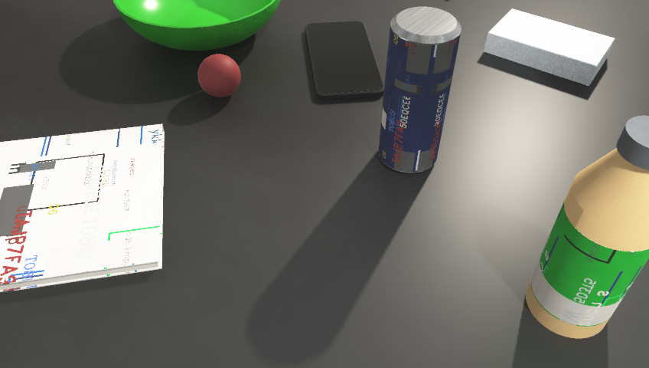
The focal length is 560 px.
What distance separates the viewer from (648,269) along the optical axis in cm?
41.8

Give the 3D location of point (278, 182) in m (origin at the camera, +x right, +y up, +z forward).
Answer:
(-0.040, 0.002, 0.484)

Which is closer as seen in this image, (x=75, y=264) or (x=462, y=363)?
(x=462, y=363)

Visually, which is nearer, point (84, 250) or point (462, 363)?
point (462, 363)

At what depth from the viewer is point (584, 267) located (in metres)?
0.33

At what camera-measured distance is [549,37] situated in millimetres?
616

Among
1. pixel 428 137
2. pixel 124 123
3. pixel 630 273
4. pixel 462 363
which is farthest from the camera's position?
pixel 124 123

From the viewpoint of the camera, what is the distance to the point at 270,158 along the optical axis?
50.7cm

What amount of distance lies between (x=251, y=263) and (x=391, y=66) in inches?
7.27

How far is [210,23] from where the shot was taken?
26.71 inches

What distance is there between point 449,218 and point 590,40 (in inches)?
12.12

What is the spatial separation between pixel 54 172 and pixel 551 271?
401 mm

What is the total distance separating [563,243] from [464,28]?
40.9 centimetres

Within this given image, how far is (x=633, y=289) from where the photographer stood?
1.329 ft

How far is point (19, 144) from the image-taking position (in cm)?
50.5

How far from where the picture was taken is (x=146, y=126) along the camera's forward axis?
52.4 centimetres

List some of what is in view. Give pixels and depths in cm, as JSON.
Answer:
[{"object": "box", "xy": [549, 46], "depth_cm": 60.1}]

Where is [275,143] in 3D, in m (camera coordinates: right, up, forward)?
(-0.045, 0.038, 0.522)
